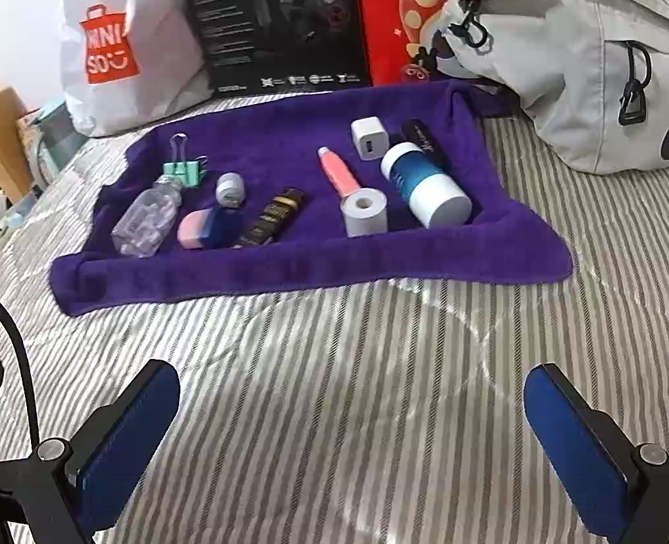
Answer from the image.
(1) Let me know whether the spot at pixel [453, 91] is farther from the camera than 70 cm.
[A] No
[B] Yes
Solution: [A] No
(2) The spot at pixel [154, 427] or the spot at pixel [472, 288]: which one is farther away from the camera?
[A] the spot at pixel [472, 288]
[B] the spot at pixel [154, 427]
Solution: [A] the spot at pixel [472, 288]
(3) Is the spot at pixel [324, 228] nearer the camera than the spot at pixel [311, 500], or is it the reverse?
[A] the spot at pixel [311, 500]
[B] the spot at pixel [324, 228]
Solution: [A] the spot at pixel [311, 500]
(4) Estimate the distance from the camera to the spot at pixel [163, 225].
[A] 10.5 cm
[B] 32.6 cm
[C] 6.0 cm
[D] 18.5 cm
Solution: [B] 32.6 cm
(5) Estimate the distance that separates the spot at pixel [453, 91] and the spot at pixel [472, 288].
[A] 42.9 cm
[B] 9.7 cm
[C] 20.4 cm
Solution: [C] 20.4 cm
